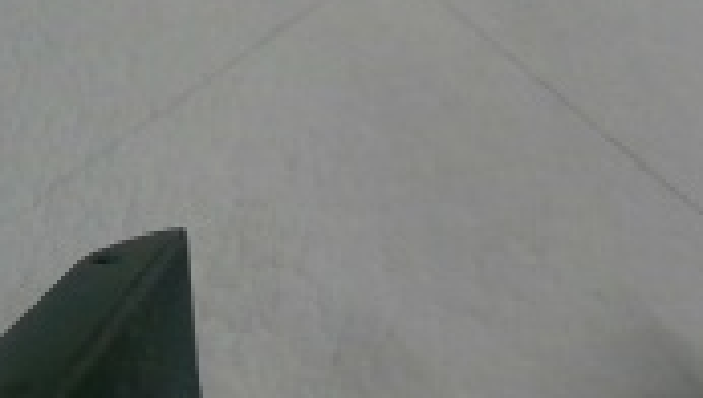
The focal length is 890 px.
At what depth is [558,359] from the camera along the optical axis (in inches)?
4.68

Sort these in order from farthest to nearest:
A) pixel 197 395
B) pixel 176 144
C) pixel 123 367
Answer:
pixel 176 144 > pixel 197 395 > pixel 123 367

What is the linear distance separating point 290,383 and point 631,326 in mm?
48

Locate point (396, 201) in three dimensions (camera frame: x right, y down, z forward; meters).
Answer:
(0.007, 0.000, 0.132)

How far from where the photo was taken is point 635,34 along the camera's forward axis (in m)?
0.145

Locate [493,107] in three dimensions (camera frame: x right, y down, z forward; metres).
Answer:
(0.023, -0.014, 0.139)

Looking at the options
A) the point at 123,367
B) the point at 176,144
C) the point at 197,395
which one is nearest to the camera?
the point at 123,367

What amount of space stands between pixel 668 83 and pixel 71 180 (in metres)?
0.094

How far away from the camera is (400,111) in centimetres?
13.9

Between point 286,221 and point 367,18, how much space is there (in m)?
0.039

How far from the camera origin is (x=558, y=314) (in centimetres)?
12.2

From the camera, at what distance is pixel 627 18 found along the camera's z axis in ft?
0.481

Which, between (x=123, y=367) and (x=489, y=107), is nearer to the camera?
(x=123, y=367)

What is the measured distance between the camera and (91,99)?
14.2 cm

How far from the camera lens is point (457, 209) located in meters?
0.131

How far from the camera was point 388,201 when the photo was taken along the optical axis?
132mm

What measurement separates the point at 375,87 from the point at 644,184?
0.146 feet

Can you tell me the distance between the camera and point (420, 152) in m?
0.135

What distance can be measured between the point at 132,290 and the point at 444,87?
75 millimetres

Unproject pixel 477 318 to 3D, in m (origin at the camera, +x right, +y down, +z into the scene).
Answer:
(0.018, 0.017, 0.122)

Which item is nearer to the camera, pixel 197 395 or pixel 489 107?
pixel 197 395
